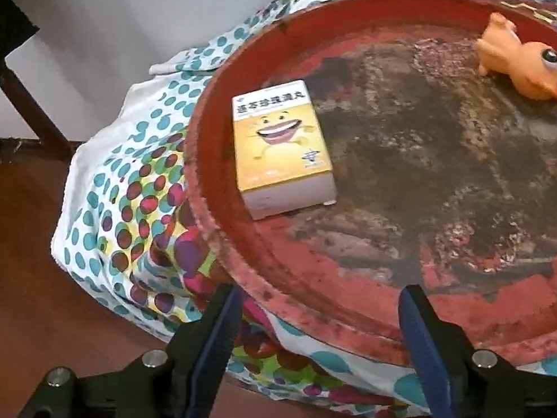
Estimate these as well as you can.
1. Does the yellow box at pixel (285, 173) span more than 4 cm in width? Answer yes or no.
Yes.
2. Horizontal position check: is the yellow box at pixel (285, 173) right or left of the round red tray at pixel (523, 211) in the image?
left
